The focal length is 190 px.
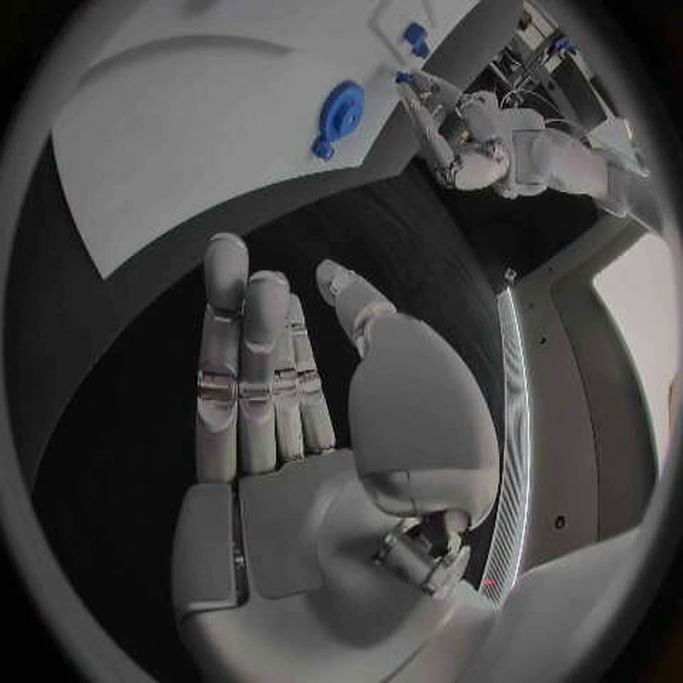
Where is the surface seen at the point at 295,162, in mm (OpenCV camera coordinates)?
(-46, -162, 181)

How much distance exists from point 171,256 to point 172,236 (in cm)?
1.9

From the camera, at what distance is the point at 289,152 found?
161 millimetres

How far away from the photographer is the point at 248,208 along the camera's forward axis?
189 mm

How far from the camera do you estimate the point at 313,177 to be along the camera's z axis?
24.9cm

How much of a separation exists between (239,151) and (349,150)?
0.194 metres

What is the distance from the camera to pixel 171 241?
0.126 m

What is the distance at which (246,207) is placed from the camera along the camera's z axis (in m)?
0.186

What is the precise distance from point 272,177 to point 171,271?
131mm

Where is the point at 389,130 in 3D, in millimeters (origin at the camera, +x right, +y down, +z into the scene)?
(107, -337, 287)

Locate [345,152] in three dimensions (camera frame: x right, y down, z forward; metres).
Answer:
(0.014, -0.228, 0.239)

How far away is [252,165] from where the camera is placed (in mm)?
138

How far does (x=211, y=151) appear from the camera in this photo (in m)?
0.095

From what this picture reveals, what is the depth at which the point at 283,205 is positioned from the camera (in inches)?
9.67

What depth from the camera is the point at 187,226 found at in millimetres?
132

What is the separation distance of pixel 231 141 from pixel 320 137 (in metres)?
0.109
